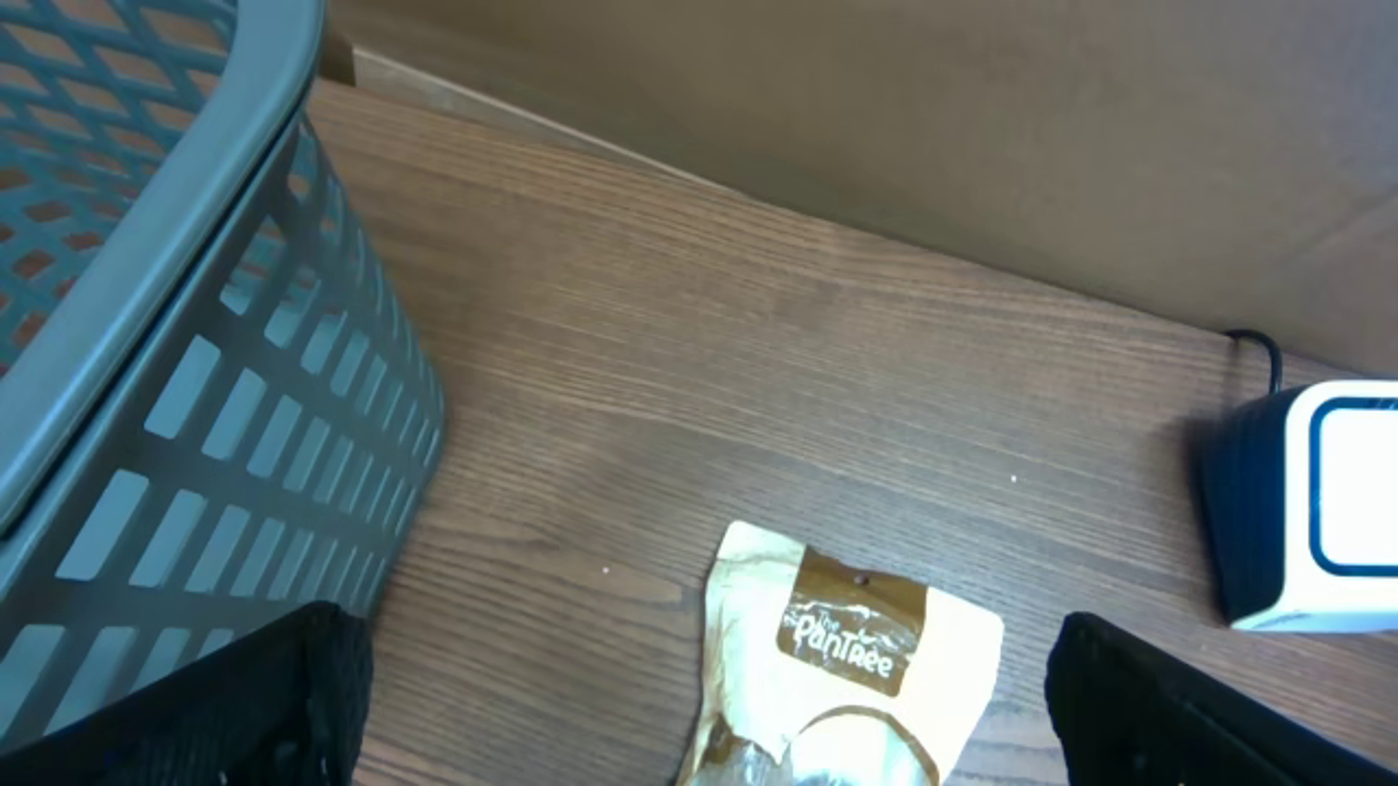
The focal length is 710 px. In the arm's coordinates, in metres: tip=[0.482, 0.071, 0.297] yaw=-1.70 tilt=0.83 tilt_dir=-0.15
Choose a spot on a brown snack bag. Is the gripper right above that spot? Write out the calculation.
Brown snack bag: at (852, 656)
Spot straight below the gripper: (679, 668)
Gap right in the image ≈ 0.087 m
Gap up in the image ≈ 0.006 m
Image right, in the arm's axes = (cos(yaw), sin(yaw)) = (cos(-1.70), sin(-1.70)) = (-0.129, -0.992)
Image up, in the arm's axes = (-sin(yaw), cos(yaw)) = (0.992, -0.129)
Move = gap right × image right + gap up × image up = 0.087 × (-0.129, -0.992) + 0.006 × (0.992, -0.129) = (-0.005, -0.087) m
Target = tip + move = (0.482, 0.071) + (-0.005, -0.087) = (0.477, -0.016) m
Length of the move = √((-0.005)² + (-0.087)²) = 0.087 m
Lined up (within 0.02 m)? 0.087 ≥ 0.02, so no
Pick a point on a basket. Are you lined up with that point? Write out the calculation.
Basket: at (226, 407)
Spot straight below the gripper: (679, 668)
Gap right in the image ≈ -0.127 m
Gap up in the image ≈ 0.061 m
Image right, in the arm's axes = (cos(yaw), sin(yaw)) = (cos(-1.70), sin(-1.70)) = (-0.129, -0.992)
Image up, in the arm's axes = (-sin(yaw), cos(yaw)) = (0.992, -0.129)
Move = gap right × image right + gap up × image up = -0.127 × (-0.129, -0.992) + 0.061 × (0.992, -0.129) = (0.077, 0.118) m
Target = tip + move = (0.482, 0.071) + (0.077, 0.118) = (0.559, 0.189) m
Length of the move = √(0.077² + 0.118²) = 0.141 m
Lined up (within 0.02 m)? 0.141 ≥ 0.02, so no
